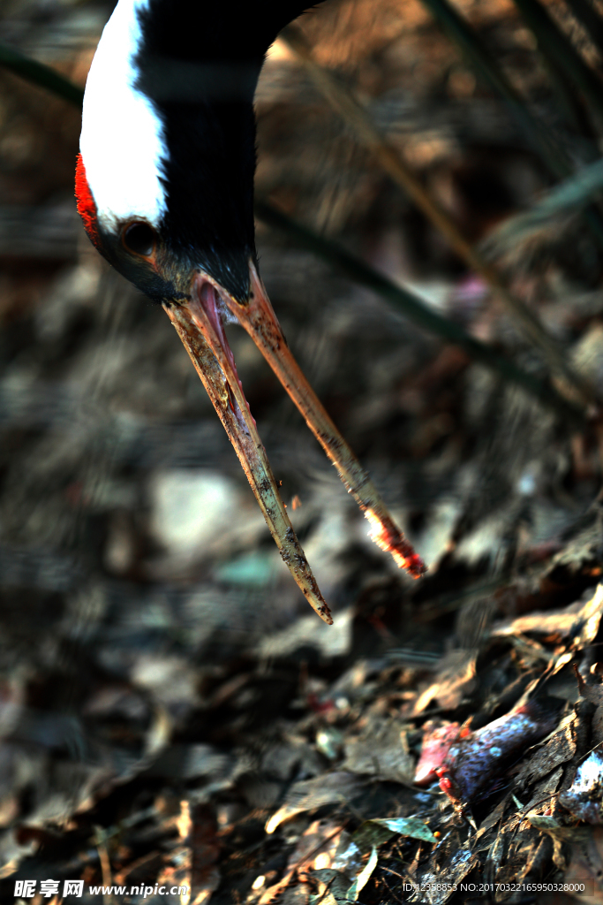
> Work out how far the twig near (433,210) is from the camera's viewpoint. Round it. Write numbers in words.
Forty-four centimetres.
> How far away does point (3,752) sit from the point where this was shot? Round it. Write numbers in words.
Forty-five centimetres.
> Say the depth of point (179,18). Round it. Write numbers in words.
Thirty-two centimetres.
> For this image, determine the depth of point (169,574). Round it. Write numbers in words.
Fifty-five centimetres.
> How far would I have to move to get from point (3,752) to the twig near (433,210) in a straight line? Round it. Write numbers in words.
Thirty-two centimetres.
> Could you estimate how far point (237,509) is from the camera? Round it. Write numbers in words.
Fifty-five centimetres.
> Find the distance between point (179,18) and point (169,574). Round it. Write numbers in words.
Thirty-two centimetres.
